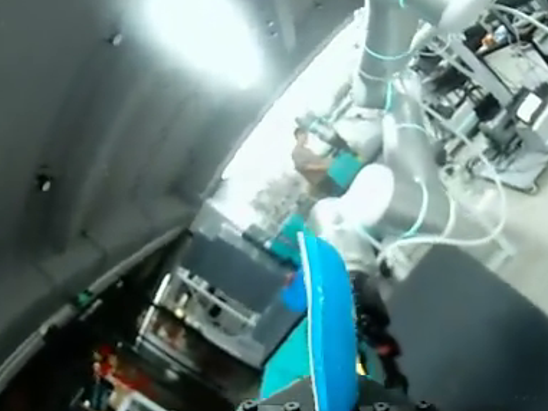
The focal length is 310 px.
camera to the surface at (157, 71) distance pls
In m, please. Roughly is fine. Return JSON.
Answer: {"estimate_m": 2.9}
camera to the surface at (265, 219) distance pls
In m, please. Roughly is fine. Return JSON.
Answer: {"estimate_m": 5.7}
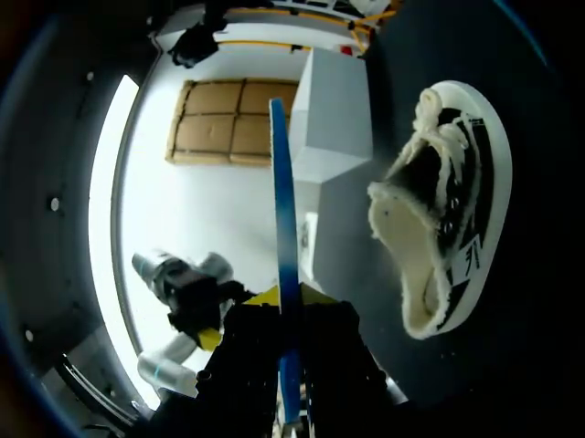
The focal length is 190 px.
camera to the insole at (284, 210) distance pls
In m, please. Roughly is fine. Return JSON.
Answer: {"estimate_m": 0.1}
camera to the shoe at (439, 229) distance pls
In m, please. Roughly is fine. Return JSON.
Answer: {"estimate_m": 0.1}
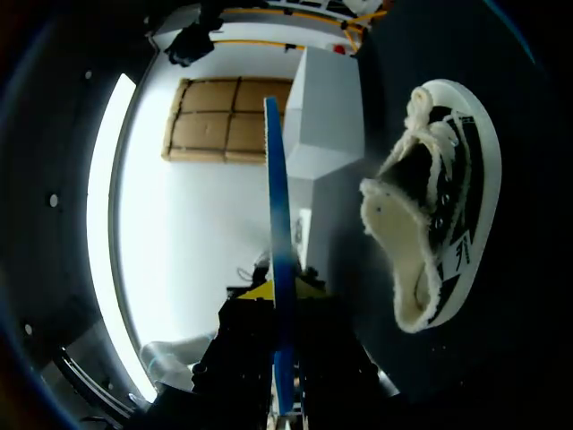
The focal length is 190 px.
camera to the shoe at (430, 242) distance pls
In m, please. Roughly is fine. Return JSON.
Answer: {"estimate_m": 0.1}
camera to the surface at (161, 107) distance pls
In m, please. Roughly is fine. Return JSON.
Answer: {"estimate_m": 1.4}
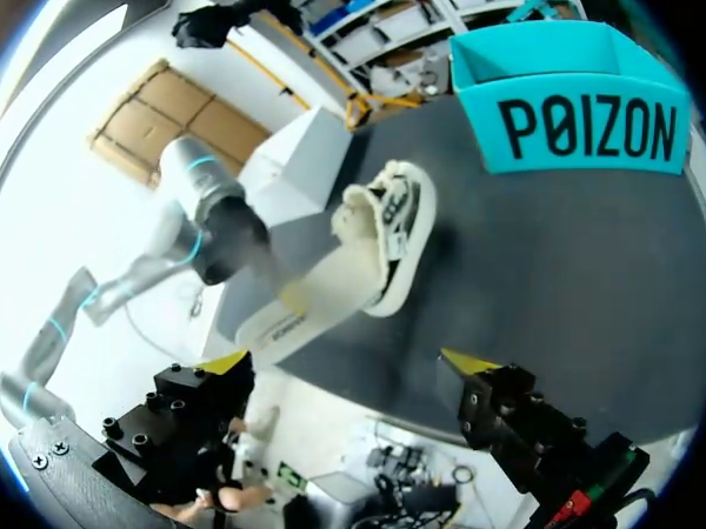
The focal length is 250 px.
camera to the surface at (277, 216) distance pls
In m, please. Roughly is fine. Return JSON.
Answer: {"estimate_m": 0.7}
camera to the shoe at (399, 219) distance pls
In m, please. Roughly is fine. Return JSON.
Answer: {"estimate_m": 0.3}
